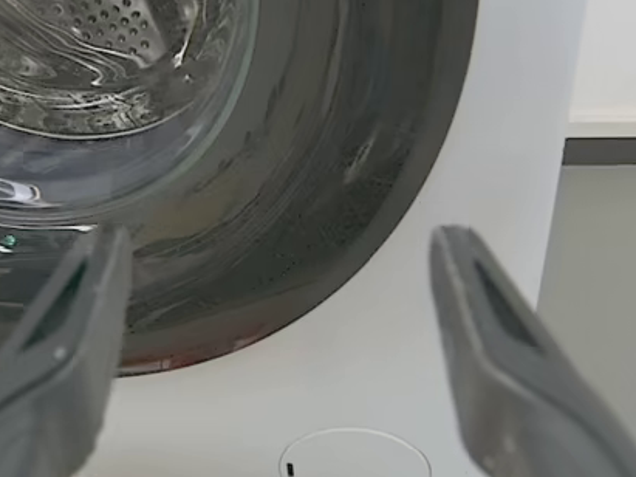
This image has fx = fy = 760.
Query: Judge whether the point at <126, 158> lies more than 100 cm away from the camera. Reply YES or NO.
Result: NO
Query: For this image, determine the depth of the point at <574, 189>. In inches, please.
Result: The camera is 41.6 in from the point at <574, 189>.
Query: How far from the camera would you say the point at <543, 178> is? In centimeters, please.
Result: The point at <543, 178> sits about 42.9 cm away.
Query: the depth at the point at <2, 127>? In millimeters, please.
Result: Its depth is about 471 mm.
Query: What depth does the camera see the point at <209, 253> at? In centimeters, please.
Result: I'd estimate 43.5 cm.
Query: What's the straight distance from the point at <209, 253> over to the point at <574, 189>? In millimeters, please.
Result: 746 mm or so.
